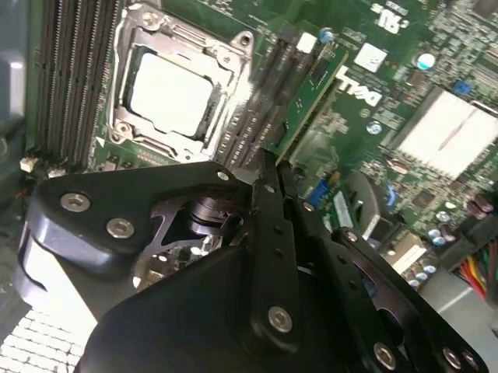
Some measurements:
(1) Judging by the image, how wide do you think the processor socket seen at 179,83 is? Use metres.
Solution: 0.081
